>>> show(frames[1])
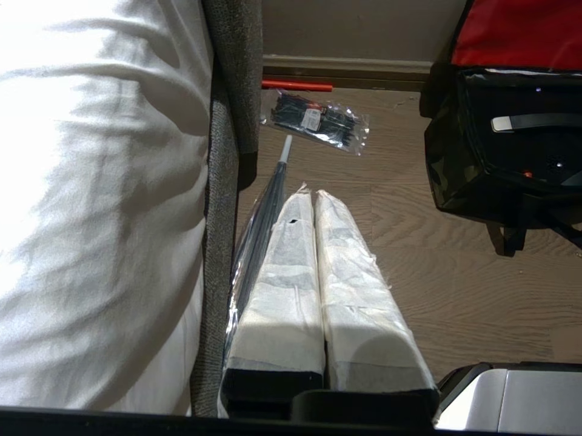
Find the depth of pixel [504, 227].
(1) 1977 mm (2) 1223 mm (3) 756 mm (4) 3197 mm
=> (3)
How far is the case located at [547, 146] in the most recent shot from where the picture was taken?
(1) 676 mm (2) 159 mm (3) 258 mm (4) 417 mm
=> (1)
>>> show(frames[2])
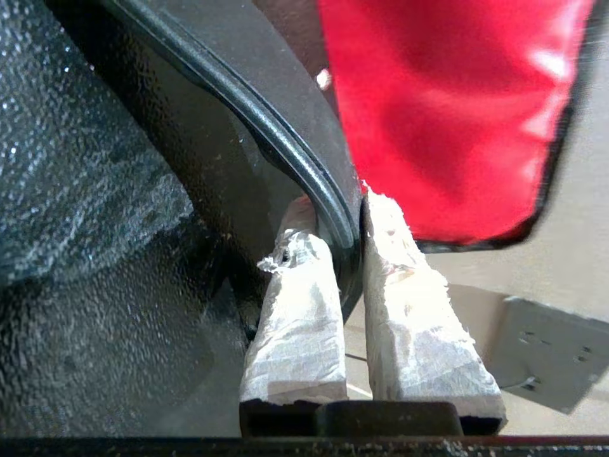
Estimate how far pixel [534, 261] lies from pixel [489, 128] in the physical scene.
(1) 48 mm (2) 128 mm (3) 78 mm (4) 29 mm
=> (2)
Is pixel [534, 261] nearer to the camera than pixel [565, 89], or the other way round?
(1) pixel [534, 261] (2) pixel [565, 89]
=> (2)
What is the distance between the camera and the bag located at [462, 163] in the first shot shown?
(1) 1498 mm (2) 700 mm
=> (2)
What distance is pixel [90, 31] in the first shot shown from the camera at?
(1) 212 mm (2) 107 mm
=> (1)
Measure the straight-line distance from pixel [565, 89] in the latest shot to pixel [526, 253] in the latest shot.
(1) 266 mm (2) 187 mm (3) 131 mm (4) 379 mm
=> (3)
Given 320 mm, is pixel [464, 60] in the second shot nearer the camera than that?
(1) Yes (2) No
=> (1)
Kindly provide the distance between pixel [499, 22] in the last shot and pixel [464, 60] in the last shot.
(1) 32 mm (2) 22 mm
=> (2)
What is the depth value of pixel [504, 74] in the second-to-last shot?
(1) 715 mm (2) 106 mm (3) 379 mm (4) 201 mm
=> (1)
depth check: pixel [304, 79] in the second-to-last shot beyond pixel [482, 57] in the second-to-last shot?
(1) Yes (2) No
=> (1)
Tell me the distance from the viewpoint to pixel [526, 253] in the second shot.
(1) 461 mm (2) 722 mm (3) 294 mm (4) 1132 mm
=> (3)
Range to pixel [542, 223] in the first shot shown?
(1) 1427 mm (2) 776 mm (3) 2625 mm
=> (2)
